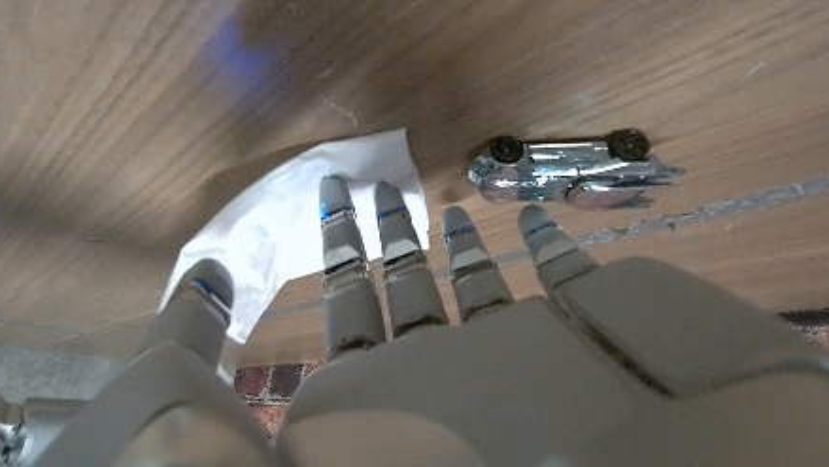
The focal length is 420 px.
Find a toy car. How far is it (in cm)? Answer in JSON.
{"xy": [571, 165], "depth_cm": 16.1}
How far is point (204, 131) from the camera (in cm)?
16.9
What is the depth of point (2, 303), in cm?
43.4
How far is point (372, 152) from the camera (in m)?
0.17
